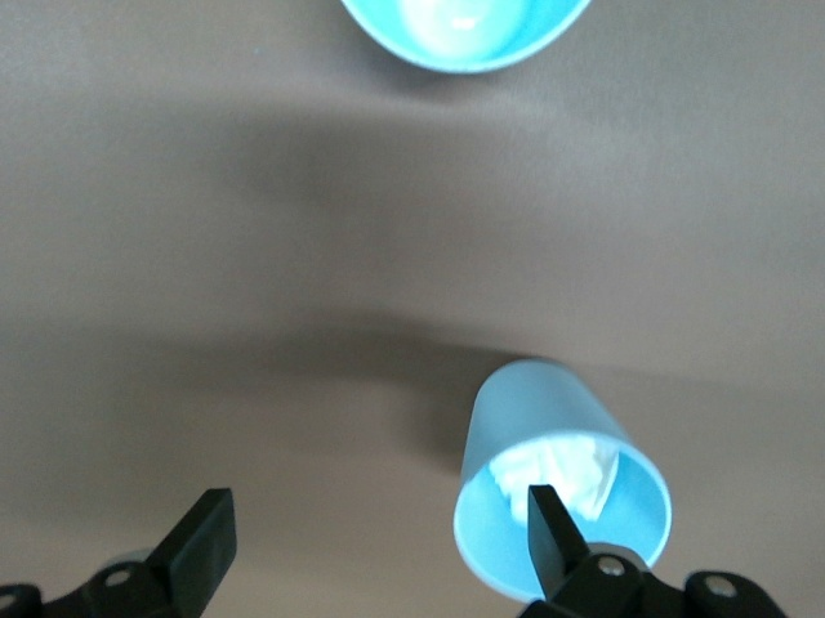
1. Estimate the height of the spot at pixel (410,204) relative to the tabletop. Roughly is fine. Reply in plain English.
Measured up from the tabletop, the spot at pixel (410,204) is at 0 mm.
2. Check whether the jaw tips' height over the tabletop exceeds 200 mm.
no
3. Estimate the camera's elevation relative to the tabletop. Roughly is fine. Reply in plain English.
The lens's height over the tabletop is 229 mm.
